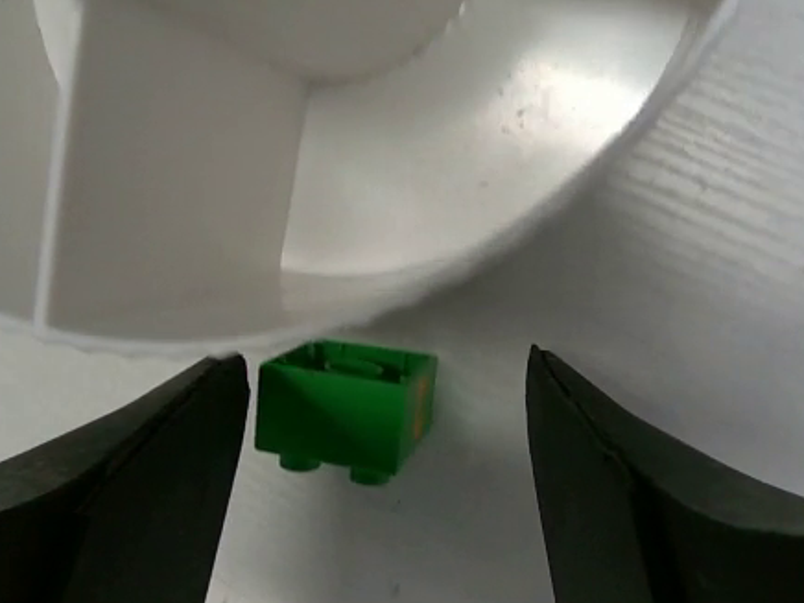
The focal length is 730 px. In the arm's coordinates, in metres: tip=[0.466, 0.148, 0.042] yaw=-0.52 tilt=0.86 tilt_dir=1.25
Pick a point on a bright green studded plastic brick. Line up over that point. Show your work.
Bright green studded plastic brick: pixel (343, 404)
Where the gripper would land: (387, 366)
Error right in the picture ~ -0.007 m
Error up in the picture ~ -0.008 m
Picture right, in the arm's axes = (cos(yaw), sin(yaw)) = (cos(-0.52), sin(-0.52)) = (0.868, -0.497)
Picture up, in the arm's axes = (-sin(yaw), cos(yaw)) = (0.497, 0.868)
Move = error right * picture right + error up * picture up = -0.007 * (0.868, -0.497) + (-0.008) * (0.497, 0.868) = (-0.010, -0.003) m
Goal = tip + move = (0.466, 0.148) + (-0.010, -0.003) = (0.456, 0.145) m
Distance to move = sqrt((-0.010)**2 + (-0.003)**2) = 0.010 m
Lined up before moving (within 0.02 m)? 0.010 < 0.02, so yes
